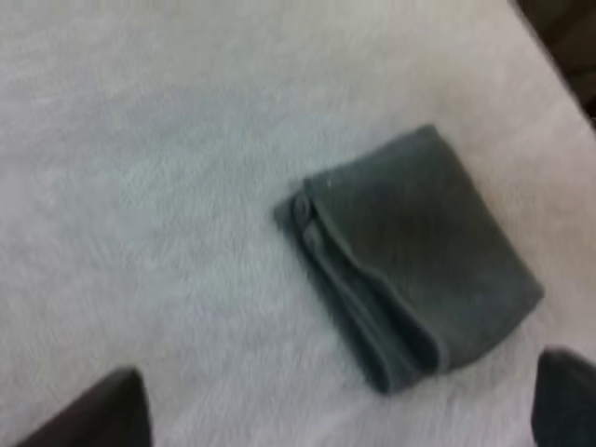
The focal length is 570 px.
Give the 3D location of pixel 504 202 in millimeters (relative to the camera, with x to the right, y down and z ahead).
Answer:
(153, -25, 449)

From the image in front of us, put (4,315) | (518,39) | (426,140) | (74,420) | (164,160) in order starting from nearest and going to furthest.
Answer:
(74,420) < (4,315) < (164,160) < (426,140) < (518,39)

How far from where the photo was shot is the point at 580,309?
448 mm

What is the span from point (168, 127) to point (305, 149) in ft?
0.299

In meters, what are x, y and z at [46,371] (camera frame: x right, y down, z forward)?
(-0.123, 0.064, 0.266)

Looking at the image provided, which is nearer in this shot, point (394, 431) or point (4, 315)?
point (4, 315)

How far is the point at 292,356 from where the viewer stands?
0.324 m

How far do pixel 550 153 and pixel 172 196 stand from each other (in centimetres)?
33.9

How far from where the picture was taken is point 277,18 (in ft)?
1.338

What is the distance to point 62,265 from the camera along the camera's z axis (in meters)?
0.286

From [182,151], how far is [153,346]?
0.117 meters

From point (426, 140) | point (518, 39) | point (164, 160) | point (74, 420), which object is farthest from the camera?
point (518, 39)

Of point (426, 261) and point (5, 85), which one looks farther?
point (426, 261)

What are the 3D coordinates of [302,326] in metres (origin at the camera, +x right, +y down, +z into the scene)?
(-0.005, 0.054, 0.333)

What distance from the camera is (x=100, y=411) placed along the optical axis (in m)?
0.077

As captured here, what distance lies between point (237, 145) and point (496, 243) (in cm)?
20.4

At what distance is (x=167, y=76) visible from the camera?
13.83 inches

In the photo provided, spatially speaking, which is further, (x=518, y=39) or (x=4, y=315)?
(x=518, y=39)

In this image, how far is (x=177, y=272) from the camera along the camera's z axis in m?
0.311

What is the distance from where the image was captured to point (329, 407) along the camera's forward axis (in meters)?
0.323

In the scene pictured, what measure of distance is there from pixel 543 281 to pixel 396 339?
0.154 metres

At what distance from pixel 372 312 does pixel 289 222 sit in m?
0.077

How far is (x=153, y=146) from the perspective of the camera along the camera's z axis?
331mm
